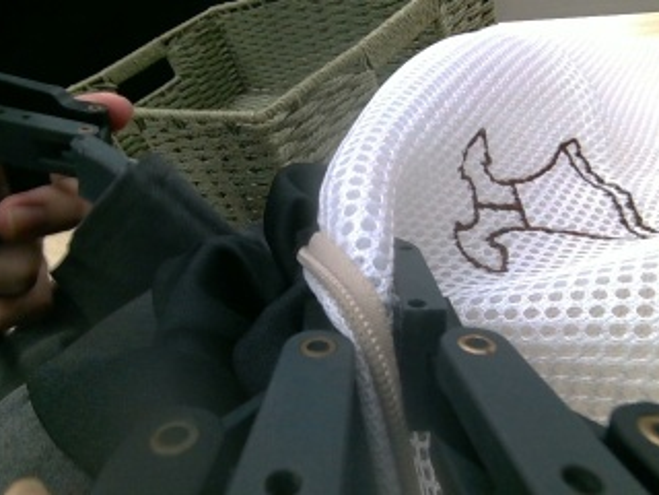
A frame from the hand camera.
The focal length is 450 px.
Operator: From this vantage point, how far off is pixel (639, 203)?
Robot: 19.6 cm.
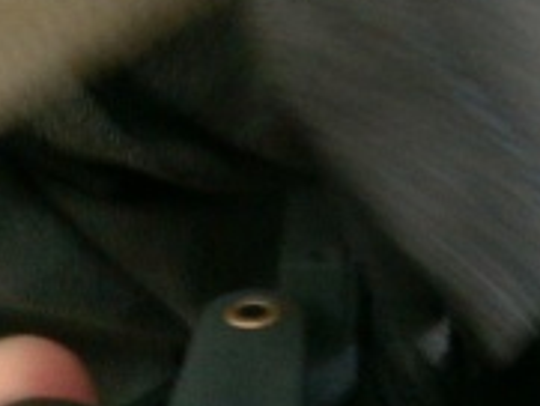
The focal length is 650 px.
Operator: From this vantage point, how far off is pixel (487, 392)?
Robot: 7.6 cm.
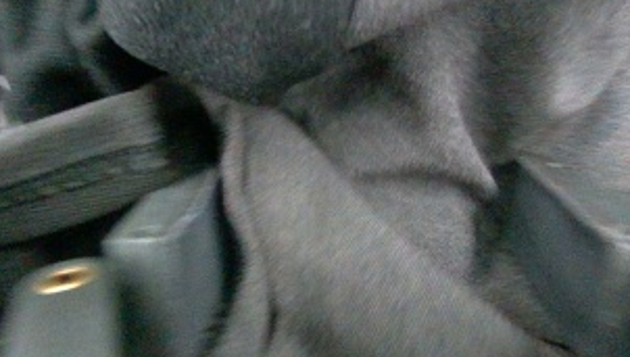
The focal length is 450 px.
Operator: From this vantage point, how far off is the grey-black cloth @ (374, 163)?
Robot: 9.5 cm.
